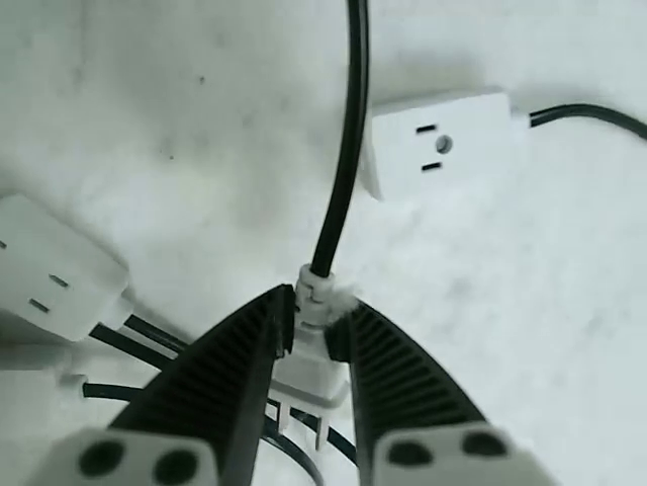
- How much more remote from the camera is the point at <478, 224> than the socket near <440, 143>? Tell me briefly.
- Close to 0.027 m.
- Compare the depth of the point at <478, 431> and the point at <362, 275>. Which is farther? Answer in a sentence.
- The point at <362, 275> lies farther out.
- How far does the camera sit from the point at <190, 95>? Tell me briefly.
- Somewhere near 0.152 m.
- Range to the point at <252, 295>? Tell me briefly.
- About 0.176 m.
- What's the z-distance of the point at <568, 70> from the camera? Answer in a sentence.
- It's roughly 0.158 m from the lens.
